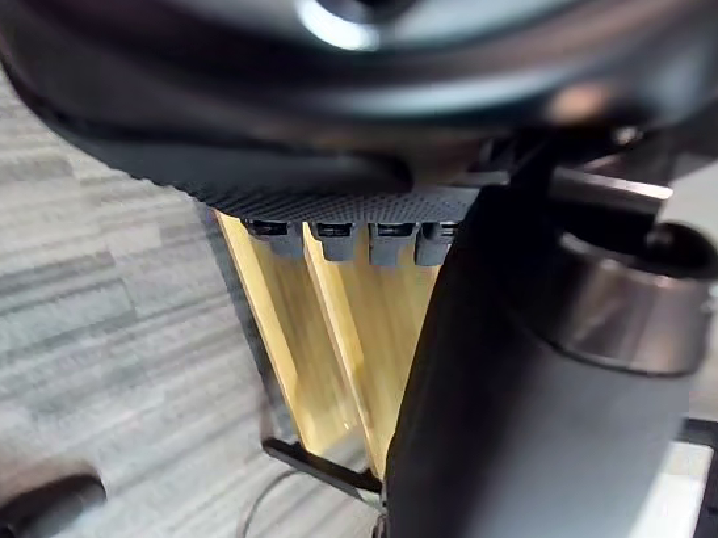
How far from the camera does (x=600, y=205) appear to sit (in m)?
0.044

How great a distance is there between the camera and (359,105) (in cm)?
4.7

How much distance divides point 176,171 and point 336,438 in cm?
63.4

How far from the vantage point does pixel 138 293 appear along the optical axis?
23.10 inches

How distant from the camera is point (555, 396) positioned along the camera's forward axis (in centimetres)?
4.0

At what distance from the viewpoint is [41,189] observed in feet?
1.709

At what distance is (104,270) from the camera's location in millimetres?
560

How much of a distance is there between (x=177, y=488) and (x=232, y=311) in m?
0.294

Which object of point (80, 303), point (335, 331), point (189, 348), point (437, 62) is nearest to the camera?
point (437, 62)

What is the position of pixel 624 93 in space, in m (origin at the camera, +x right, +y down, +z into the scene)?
(0.029, -0.019, 0.043)

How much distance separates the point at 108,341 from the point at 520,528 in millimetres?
637

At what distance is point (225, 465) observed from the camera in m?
0.648

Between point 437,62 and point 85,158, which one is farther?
point 85,158

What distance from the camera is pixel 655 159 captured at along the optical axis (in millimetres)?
45

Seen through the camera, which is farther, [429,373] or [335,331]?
[335,331]

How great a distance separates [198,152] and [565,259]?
4.9cm

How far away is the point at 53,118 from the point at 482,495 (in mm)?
79

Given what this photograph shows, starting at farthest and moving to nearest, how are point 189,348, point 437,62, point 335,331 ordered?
point 189,348
point 335,331
point 437,62

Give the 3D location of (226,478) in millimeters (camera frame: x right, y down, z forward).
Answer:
(-228, 360, 647)

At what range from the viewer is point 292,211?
80mm

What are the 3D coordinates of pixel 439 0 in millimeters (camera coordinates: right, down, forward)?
(8, -26, 40)

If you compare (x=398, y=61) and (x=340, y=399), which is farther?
(x=340, y=399)

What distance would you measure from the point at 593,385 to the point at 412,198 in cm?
4.1
